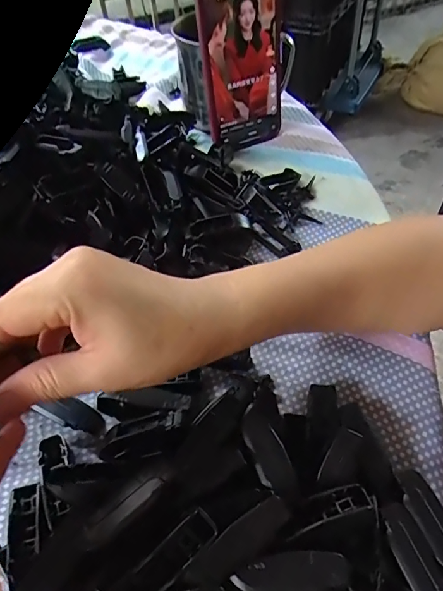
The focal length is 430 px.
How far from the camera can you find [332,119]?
77.91 inches

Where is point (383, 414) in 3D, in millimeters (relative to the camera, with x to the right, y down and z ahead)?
(103, 75, 267)

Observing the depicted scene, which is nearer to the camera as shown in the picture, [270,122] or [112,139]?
[112,139]

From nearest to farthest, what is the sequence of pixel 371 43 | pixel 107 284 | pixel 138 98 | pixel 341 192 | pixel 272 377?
1. pixel 107 284
2. pixel 272 377
3. pixel 341 192
4. pixel 138 98
5. pixel 371 43

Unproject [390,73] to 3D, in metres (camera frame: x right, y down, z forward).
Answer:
(0.795, -1.035, 2.090)

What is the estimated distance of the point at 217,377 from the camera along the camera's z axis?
289mm

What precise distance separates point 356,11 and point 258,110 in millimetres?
1667

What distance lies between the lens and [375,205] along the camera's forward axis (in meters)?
0.389

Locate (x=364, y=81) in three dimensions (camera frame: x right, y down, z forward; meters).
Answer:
(0.647, -0.959, 2.007)

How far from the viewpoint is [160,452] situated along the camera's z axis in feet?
0.760

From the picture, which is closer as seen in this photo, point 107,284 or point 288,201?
point 107,284

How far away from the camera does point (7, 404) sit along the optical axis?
191 mm

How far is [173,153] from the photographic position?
0.394 meters

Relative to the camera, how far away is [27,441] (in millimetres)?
268

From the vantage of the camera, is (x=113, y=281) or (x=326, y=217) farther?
(x=326, y=217)

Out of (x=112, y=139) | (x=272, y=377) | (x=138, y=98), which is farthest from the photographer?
(x=138, y=98)

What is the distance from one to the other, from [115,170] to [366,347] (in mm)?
233

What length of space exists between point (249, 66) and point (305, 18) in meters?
1.516

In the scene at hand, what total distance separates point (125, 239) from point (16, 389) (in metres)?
0.175

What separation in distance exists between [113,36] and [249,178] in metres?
0.394

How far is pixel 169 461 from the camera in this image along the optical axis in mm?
225

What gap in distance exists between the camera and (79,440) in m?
0.267

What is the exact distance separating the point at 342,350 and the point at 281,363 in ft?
0.142
